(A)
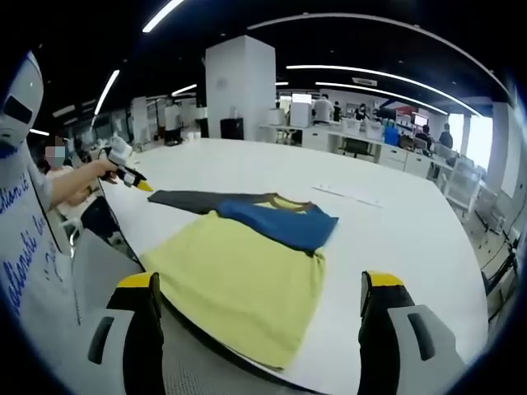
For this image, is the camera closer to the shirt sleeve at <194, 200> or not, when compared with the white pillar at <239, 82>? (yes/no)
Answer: yes
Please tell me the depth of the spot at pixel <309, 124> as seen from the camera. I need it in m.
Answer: 2.49 m
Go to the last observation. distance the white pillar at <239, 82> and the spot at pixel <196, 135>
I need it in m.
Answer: 1.70 m
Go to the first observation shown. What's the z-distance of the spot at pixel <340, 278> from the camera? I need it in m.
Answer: 0.28 m
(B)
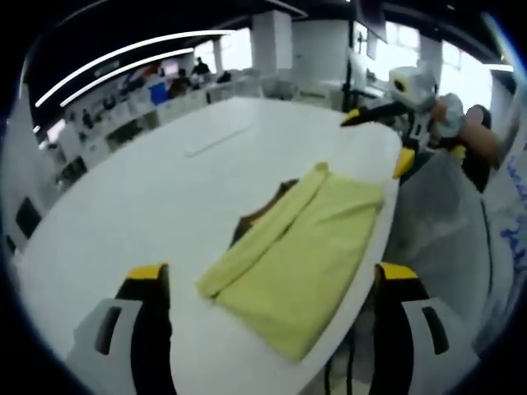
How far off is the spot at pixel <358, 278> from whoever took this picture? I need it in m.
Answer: 0.22 m
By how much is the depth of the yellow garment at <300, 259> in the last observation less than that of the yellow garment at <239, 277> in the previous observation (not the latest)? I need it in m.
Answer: 0.06 m
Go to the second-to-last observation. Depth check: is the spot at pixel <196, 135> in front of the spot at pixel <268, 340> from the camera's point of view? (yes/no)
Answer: no
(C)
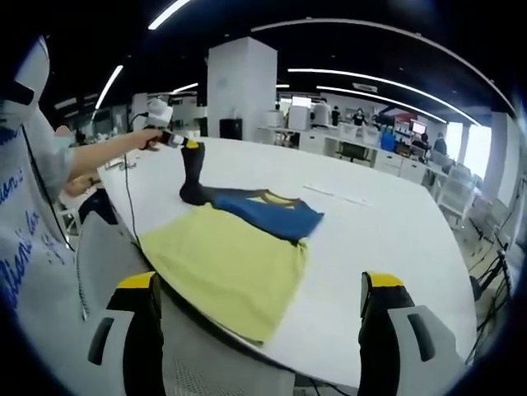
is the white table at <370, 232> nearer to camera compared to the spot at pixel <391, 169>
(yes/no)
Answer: yes
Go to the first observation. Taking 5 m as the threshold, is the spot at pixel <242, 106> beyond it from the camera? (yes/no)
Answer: no
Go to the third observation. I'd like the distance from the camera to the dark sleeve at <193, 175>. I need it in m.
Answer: 0.52 m
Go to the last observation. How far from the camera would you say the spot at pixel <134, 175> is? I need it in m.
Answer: 0.77 m
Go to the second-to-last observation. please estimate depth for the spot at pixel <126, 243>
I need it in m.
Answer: 0.27 m
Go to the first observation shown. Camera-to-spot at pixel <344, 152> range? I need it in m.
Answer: 3.08 m
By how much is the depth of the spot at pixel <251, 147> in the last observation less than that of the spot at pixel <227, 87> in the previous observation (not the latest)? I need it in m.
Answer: 1.09 m
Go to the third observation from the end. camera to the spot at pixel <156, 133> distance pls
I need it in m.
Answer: 5.36 m
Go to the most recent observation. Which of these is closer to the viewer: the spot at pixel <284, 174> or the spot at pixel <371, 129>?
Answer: the spot at pixel <284, 174>
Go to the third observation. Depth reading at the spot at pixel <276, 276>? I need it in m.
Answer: 0.31 m
